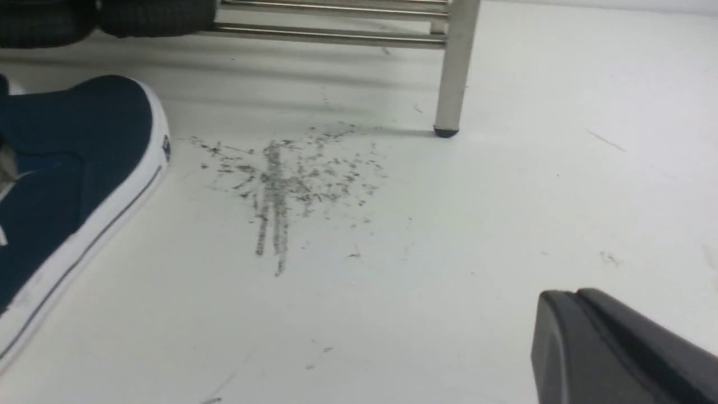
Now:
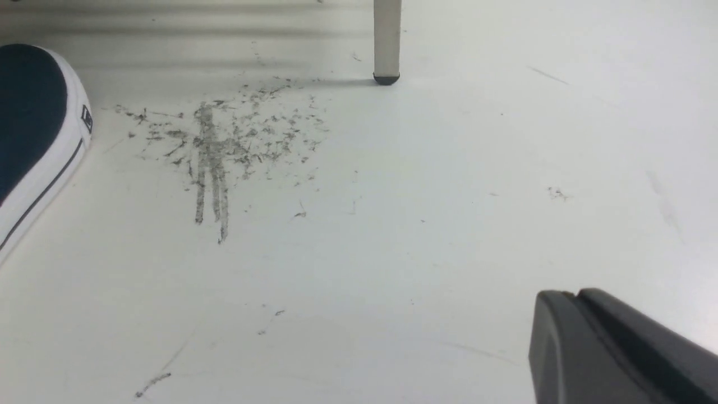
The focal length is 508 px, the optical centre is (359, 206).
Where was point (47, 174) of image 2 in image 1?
[127, 195]
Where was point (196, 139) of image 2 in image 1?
[263, 175]
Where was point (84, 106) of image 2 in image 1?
[165, 136]
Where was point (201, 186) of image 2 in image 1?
[264, 220]
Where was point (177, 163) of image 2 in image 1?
[244, 196]
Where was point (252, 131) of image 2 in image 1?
[315, 172]
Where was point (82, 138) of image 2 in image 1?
[160, 165]
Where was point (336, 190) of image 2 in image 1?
[390, 236]
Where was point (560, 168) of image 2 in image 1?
[616, 235]
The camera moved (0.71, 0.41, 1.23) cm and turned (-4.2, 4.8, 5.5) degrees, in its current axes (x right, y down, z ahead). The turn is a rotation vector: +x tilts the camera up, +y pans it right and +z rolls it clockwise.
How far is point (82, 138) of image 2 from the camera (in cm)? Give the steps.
In image 1: (160, 165)
Lens distortion: small
Corrected for the turn = (160, 165) rotated by (4.2, -4.8, -5.5) degrees = (102, 147)
Disparity in x = 102 - 82 = 20 px
Pixels from centre = 102 - 359 = -257 px
Depth = (focal length * move right - pixels from centre * move ahead) / disparity = (508 * 0.71 - (-257) * 1.23) / 20 = (360.68 - (-316.11)) / 20 = 676.79 / 20 = 33.8 cm
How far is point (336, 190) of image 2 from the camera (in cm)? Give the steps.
In image 1: (390, 236)
Lens distortion: small
Corrected for the turn = (390, 236) rotated by (4.2, -4.8, -5.5) degrees = (348, 198)
Disparity in x = 348 - 336 = 12 px
Pixels from centre = 348 - 359 = -11 px
Depth = (focal length * move right - pixels from centre * move ahead) / disparity = (508 * 0.71 - (-11) * 1.23) / 12 = (360.68 - (-13.53)) / 12 = 374.21 / 12 = 31.2 cm
